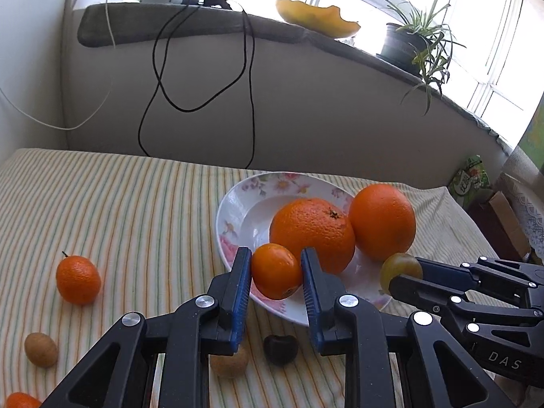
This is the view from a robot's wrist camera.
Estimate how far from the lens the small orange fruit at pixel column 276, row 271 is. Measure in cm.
The small orange fruit at pixel column 276, row 271 sits about 10.4 cm away.

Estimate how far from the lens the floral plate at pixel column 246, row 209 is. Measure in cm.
The floral plate at pixel column 246, row 209 sits about 22.7 cm away.

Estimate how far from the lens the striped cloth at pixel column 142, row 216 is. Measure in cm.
The striped cloth at pixel column 142, row 216 sits about 20.4 cm away.

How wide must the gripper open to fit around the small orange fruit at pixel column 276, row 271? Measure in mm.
Something like 22 mm.

